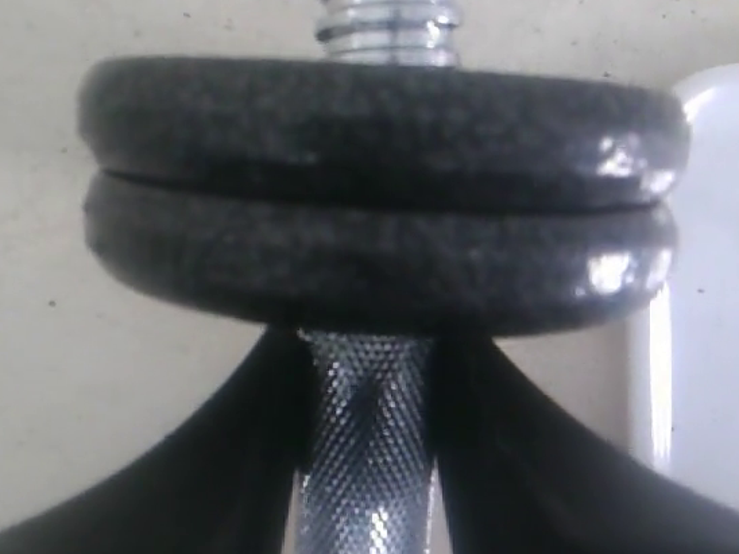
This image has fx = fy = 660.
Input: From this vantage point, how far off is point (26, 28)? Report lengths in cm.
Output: 15 centimeters or so.
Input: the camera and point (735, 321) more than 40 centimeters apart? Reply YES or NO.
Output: NO
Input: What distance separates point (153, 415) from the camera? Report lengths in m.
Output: I'd estimate 0.17 meters.
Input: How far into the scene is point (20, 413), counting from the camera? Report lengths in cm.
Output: 16 centimeters, roughly.
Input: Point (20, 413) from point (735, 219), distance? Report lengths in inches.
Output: Estimated: 8 inches.
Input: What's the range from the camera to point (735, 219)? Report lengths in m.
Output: Point (735, 219) sits about 0.21 meters away.
